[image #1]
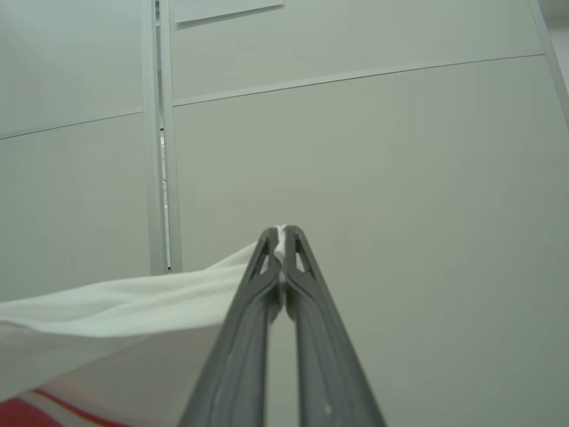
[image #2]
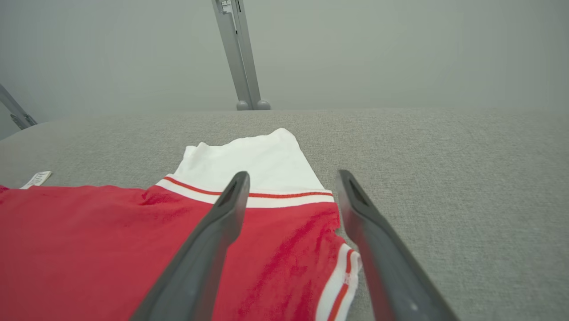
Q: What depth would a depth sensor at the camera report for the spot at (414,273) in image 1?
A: approximately 63.1 centimetres
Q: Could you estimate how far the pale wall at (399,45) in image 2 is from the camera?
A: approximately 50.3 centimetres
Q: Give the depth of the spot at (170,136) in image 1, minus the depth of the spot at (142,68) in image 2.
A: 10.2 centimetres
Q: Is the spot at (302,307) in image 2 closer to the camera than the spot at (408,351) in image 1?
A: yes
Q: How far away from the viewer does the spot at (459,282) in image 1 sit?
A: approximately 61.5 centimetres
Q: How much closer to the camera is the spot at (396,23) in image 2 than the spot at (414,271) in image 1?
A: 15.4 centimetres
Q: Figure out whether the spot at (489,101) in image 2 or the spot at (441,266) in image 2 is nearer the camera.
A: the spot at (441,266) in image 2
